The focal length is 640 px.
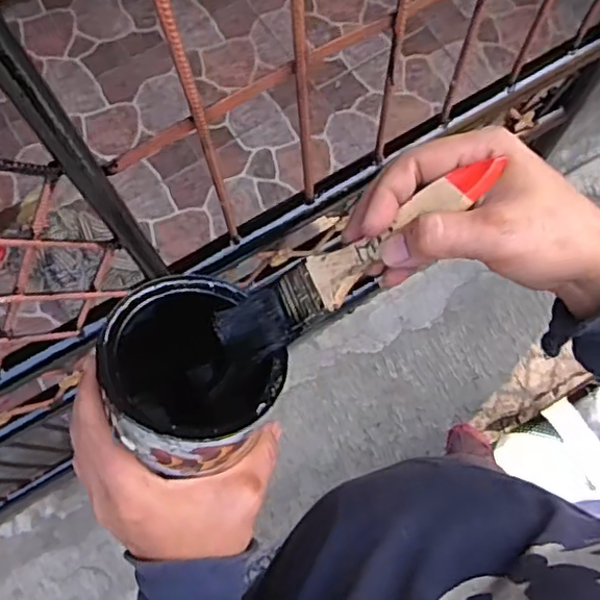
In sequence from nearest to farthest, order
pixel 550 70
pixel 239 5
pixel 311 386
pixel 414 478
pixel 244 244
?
pixel 414 478, pixel 244 244, pixel 550 70, pixel 311 386, pixel 239 5

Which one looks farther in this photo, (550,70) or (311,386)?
(311,386)

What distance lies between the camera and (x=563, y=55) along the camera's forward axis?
0.969 m

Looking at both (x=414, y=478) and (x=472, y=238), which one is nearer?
(x=472, y=238)

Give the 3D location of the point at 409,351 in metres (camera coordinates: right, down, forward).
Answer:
(0.299, 0.140, 1.726)

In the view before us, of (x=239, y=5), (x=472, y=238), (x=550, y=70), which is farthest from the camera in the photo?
(x=239, y=5)

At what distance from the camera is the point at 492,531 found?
1.126 feet

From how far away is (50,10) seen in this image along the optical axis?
188.0 cm

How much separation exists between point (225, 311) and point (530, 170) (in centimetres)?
17.7

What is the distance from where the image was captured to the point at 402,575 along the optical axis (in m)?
0.328

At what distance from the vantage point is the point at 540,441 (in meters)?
1.390

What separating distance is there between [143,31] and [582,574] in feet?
6.218

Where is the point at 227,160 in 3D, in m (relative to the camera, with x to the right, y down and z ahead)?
(-0.203, -0.390, 1.782)

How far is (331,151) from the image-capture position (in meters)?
1.728

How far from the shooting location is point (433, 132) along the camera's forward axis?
3.092 ft

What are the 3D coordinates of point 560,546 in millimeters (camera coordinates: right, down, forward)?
(125, 118, 305)

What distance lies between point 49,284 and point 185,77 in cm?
121.3

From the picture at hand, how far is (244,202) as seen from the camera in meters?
1.739

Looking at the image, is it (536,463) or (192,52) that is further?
(192,52)

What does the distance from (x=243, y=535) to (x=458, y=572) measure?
11.9 centimetres

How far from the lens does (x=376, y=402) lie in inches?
67.37

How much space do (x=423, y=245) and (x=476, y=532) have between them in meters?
0.166

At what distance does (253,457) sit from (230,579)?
0.222ft
